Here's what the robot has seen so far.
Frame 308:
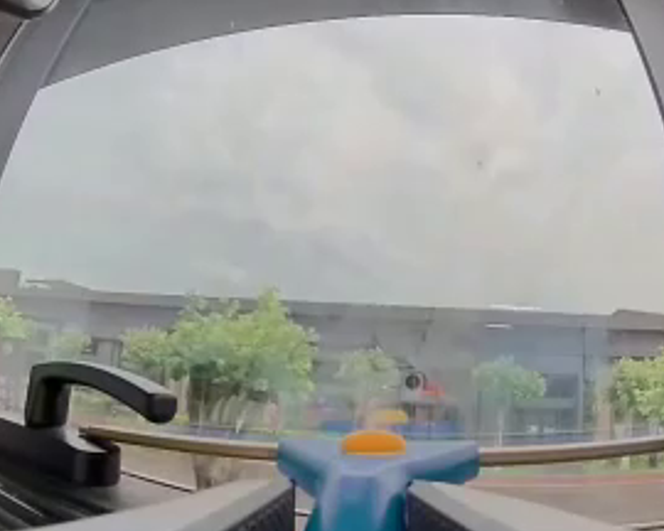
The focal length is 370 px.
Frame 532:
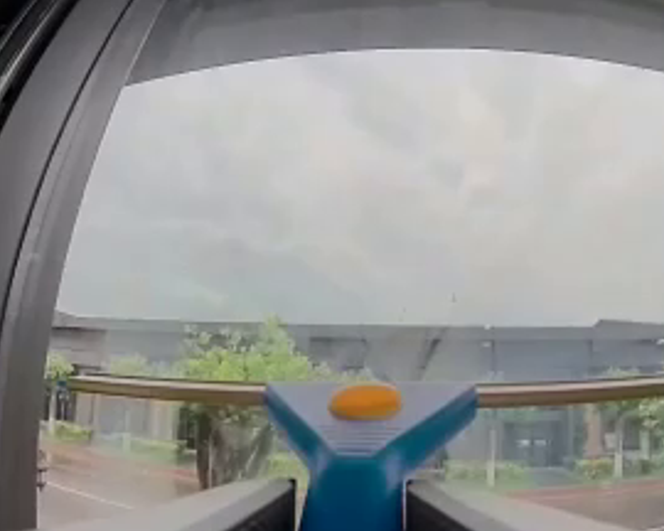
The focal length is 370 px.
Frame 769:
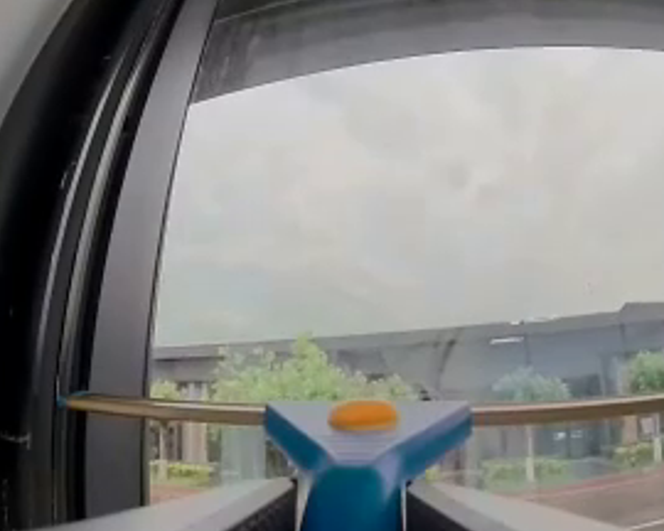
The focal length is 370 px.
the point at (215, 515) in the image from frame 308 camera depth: 2.7 inches.
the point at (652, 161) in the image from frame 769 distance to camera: 10.1 inches.
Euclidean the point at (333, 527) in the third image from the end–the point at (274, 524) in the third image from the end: 0.7 inches.
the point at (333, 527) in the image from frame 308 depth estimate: 3.4 inches.
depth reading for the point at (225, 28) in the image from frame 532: 16.0 inches.
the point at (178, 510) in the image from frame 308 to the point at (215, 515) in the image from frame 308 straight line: 0.3 inches.
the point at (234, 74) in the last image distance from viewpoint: 15.4 inches.
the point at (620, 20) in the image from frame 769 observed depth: 11.9 inches.
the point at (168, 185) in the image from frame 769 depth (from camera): 12.0 inches.
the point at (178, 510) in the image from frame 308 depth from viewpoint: 2.6 inches.
